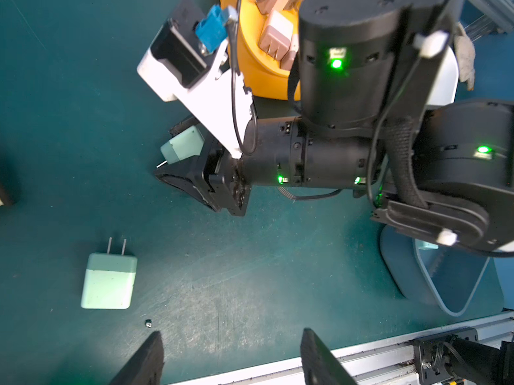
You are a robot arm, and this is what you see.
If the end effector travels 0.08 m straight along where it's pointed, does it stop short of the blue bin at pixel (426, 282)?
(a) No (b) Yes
(b)
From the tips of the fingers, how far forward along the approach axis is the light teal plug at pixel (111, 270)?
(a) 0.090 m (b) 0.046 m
(a)
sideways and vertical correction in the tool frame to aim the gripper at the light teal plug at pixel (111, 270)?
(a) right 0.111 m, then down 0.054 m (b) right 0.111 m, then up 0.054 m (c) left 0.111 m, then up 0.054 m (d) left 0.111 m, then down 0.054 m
(d)
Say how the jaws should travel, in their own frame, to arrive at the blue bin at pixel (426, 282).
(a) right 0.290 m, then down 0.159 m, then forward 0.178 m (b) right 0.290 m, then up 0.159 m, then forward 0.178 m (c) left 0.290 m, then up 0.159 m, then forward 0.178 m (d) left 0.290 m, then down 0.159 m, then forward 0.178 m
(a)
